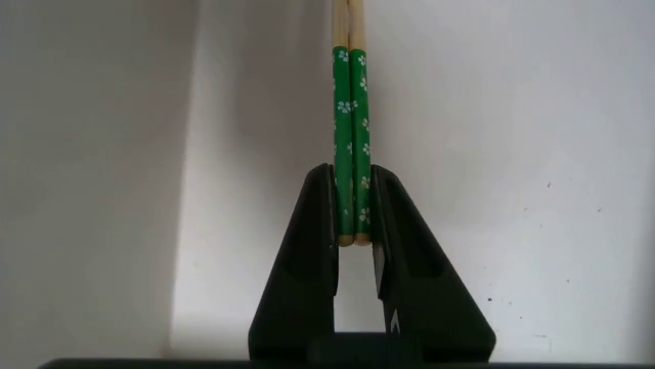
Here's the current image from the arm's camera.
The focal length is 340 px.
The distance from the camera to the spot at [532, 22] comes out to 213 millimetres.
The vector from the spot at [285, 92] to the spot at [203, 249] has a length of 115 millimetres.
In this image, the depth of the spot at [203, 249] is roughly 216 millimetres.
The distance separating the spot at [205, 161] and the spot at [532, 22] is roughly 229 millimetres.
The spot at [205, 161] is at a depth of 214 millimetres.
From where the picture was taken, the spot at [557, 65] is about 217 millimetres away.
